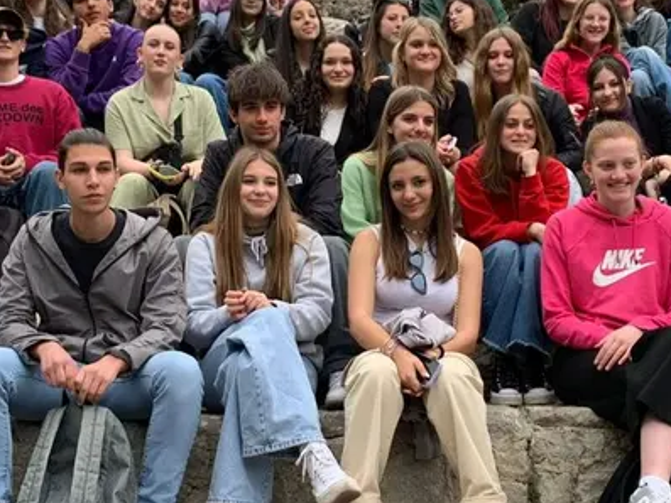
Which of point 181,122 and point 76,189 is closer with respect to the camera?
point 76,189

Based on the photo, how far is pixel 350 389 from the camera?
142 inches

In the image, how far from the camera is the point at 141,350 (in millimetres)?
3620

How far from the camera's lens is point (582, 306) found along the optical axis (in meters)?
4.01

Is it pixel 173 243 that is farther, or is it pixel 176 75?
pixel 176 75

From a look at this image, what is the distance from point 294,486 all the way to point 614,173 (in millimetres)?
1409

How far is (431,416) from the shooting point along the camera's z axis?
3.62 metres

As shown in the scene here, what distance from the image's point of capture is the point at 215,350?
3800 millimetres

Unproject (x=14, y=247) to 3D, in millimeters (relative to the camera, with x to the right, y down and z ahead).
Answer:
(-990, -13, 3866)

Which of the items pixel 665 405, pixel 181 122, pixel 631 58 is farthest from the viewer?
pixel 631 58

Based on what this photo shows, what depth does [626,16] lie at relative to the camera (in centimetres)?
695

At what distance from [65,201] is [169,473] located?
1.44 metres

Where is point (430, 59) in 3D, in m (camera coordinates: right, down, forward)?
(0.39, -0.80, 5.23)

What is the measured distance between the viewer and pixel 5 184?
15.1ft

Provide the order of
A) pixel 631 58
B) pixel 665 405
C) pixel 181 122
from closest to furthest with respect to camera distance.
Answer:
1. pixel 665 405
2. pixel 181 122
3. pixel 631 58

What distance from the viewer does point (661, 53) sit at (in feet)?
22.3

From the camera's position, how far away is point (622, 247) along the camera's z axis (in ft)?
13.3

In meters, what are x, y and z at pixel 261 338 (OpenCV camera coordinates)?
(-0.22, 0.25, 3.66)

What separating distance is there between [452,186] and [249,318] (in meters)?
1.23

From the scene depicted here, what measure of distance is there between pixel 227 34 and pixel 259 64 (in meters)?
1.87

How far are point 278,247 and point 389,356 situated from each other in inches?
23.3

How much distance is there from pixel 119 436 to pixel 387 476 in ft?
2.69

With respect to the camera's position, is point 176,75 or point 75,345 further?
point 176,75
